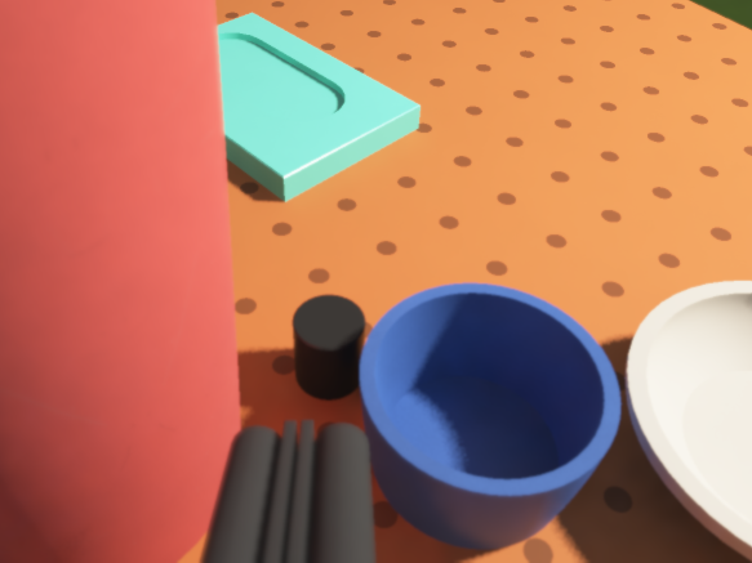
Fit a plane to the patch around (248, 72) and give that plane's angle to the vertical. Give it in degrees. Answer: 90
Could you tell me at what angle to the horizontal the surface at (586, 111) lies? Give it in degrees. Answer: 0
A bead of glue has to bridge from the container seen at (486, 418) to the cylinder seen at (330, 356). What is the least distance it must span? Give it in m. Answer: 0.006
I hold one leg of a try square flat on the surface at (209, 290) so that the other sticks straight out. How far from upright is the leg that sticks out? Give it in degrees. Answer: 87
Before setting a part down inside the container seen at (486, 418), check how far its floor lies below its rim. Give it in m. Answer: 0.032
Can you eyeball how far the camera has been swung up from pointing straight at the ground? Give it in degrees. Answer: 44
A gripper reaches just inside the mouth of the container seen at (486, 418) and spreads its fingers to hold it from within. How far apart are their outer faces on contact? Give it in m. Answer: 0.053
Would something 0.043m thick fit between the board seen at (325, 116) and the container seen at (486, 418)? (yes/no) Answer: yes
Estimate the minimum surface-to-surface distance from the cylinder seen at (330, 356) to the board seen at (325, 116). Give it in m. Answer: 0.069
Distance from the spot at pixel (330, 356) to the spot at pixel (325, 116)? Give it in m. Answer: 0.132
